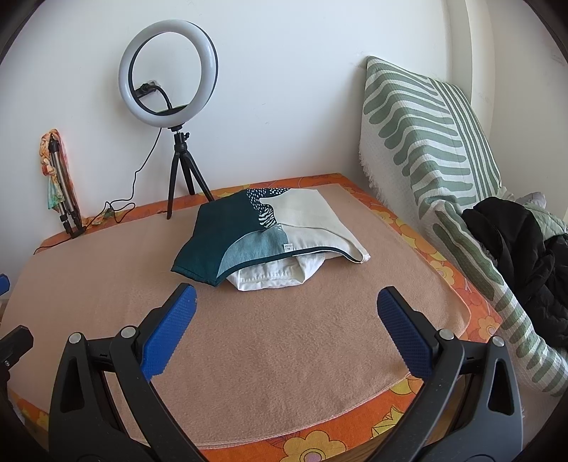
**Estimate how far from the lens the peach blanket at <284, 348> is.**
0.276 m.

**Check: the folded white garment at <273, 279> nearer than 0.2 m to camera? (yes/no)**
No.

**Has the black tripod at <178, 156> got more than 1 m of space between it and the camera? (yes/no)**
No.

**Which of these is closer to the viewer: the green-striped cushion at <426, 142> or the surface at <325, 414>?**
The surface at <325, 414>.

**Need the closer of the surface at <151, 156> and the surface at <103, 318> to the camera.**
The surface at <103, 318>.

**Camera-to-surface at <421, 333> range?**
0.069 m.

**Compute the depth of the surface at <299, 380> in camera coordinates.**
0.236 m.

